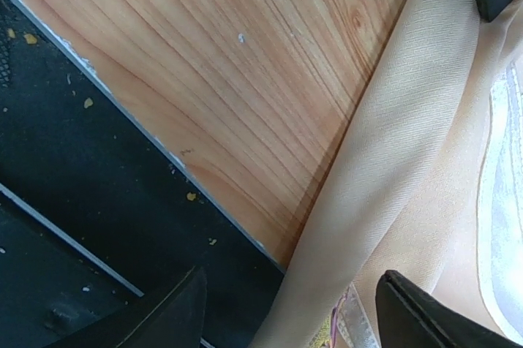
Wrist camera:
Tell me whether the cloth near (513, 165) is left or right of the end effector. right
Determine the axial distance between the fingertips and the cloth. Use metres. A rough figure will do. 0.07m
